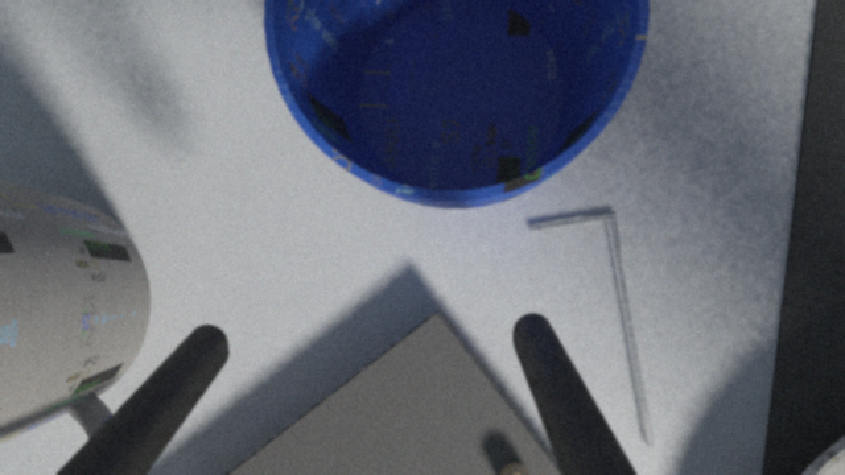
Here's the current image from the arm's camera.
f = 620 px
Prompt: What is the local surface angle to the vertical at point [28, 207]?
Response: around 2°

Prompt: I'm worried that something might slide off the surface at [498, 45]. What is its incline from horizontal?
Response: around 0°

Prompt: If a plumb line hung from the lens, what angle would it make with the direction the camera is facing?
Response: around 5°

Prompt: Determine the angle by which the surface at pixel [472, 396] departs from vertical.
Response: around 90°

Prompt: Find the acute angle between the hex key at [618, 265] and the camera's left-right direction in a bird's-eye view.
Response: around 81°

